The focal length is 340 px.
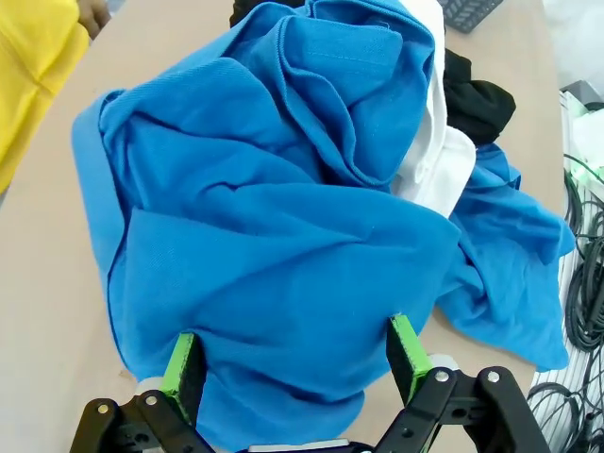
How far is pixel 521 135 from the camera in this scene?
35.2cm

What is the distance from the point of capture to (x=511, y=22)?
399 mm

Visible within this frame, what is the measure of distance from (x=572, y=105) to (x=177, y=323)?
89.0 cm

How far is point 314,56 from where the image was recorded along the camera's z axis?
13.2cm

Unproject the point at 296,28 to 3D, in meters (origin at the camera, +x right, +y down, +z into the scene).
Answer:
(-0.002, -0.084, 0.127)

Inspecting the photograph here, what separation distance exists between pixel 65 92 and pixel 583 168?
2.892 feet

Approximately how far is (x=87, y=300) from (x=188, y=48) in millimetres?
257

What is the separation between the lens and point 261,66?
5.08 inches

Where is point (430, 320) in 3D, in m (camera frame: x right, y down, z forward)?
(0.119, 0.084, 0.292)

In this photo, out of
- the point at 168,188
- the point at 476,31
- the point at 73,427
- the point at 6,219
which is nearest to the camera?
the point at 168,188

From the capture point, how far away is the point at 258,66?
130mm

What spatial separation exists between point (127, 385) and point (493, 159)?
1.154 feet

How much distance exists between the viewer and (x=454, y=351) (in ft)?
0.95

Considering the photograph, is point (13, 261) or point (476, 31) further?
point (476, 31)

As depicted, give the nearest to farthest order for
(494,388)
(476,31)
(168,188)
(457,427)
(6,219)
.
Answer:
(494,388)
(168,188)
(6,219)
(457,427)
(476,31)

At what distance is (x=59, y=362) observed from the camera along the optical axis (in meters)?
0.23

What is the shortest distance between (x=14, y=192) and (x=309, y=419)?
32.5 cm

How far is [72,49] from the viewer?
0.36 m

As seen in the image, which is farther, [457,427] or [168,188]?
[457,427]

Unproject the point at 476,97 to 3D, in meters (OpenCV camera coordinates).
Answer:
(0.131, -0.098, 0.219)

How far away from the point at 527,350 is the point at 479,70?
335 mm

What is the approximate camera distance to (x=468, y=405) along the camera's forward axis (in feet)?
0.28

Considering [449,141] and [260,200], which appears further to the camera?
[449,141]
